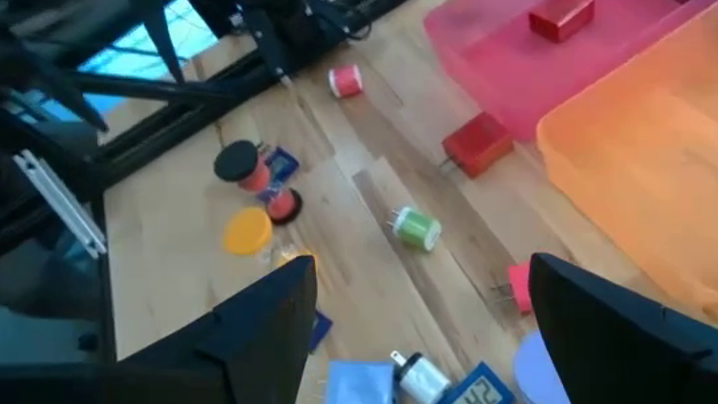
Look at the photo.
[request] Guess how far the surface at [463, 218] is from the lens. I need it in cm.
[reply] 41 centimeters
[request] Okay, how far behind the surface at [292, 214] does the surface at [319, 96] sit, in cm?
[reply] 9 centimeters
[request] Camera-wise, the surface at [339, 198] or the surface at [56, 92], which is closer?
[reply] The surface at [56, 92]
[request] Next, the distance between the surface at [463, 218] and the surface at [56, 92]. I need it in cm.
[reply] 34 centimeters
